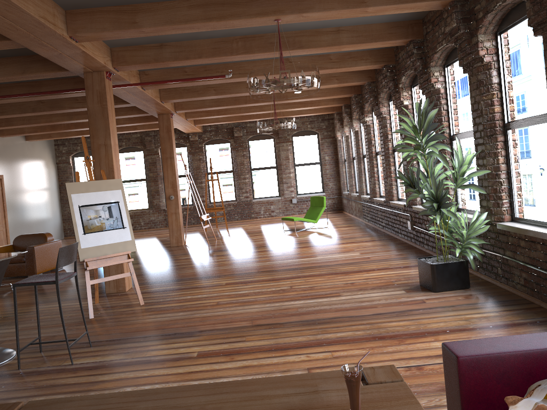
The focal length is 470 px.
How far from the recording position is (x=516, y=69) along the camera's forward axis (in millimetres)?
4739

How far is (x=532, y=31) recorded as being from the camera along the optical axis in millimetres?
4403

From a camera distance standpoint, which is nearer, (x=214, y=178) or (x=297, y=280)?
(x=297, y=280)

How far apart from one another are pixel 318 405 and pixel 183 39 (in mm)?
5671

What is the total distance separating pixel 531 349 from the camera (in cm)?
196

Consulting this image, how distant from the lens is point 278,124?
919 centimetres

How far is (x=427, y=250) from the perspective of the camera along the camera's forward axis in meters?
7.38

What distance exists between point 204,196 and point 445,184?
10386 millimetres

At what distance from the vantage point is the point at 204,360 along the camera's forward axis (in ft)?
12.4

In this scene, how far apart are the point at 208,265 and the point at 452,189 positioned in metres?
4.15

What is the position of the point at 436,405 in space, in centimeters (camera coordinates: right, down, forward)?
(94, 129, 273)

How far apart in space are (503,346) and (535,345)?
0.42ft

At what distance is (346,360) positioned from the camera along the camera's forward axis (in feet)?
11.5

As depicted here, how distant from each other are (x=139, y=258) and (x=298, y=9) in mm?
6466

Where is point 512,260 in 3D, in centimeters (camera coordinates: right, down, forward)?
(239, 77, 474)

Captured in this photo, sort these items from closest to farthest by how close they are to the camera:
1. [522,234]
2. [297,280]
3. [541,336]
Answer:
[541,336] < [522,234] < [297,280]

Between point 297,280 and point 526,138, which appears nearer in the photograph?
point 526,138

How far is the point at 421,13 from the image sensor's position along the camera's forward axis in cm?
633

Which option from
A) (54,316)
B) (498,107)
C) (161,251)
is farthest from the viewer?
(161,251)

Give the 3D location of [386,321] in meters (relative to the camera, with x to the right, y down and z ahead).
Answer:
(1.02, 1.26, 4.29)

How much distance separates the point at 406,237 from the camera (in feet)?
28.0

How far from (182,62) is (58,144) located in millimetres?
10796
